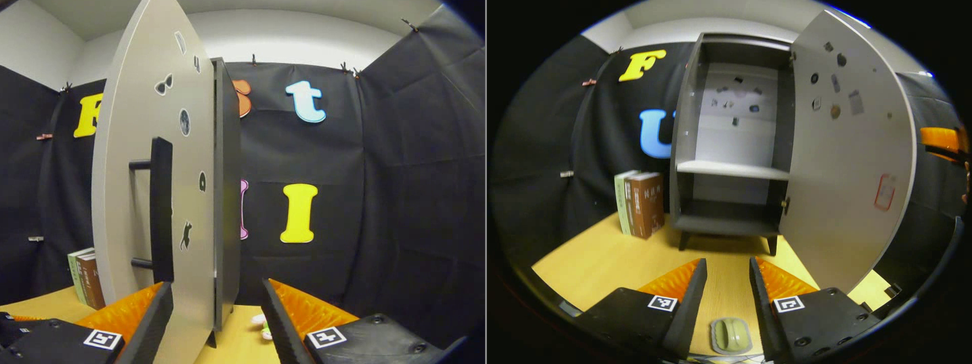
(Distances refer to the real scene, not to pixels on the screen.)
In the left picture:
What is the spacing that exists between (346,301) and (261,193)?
0.641m

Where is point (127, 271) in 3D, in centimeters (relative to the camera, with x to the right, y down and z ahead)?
(-8.0, 7.3, 12.8)

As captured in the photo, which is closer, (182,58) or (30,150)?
(182,58)

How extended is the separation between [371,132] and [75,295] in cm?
132.0

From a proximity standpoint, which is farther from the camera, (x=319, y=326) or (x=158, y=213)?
(x=158, y=213)

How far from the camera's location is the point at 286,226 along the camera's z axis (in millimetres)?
777

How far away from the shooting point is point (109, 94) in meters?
0.120

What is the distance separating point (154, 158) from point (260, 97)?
2.519 ft

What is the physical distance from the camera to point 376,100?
2.193 ft

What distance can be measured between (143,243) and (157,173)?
0.066 meters

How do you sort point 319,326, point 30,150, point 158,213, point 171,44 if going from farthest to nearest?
point 30,150
point 171,44
point 158,213
point 319,326

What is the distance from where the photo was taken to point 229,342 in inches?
15.76

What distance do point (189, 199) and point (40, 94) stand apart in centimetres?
129.7

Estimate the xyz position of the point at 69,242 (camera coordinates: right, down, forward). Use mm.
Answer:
(-855, 347, 804)

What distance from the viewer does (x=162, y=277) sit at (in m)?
0.133

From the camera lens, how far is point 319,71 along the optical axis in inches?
31.19

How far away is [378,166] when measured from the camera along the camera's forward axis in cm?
68.5

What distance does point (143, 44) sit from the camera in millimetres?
146

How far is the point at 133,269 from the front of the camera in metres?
0.135

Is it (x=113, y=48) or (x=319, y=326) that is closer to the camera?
(x=319, y=326)

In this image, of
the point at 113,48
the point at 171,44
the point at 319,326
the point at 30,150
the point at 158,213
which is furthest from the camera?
the point at 113,48

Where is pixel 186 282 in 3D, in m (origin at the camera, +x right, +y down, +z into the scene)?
(-0.068, 0.143, 0.242)

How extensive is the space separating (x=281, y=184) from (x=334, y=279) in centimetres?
48.2
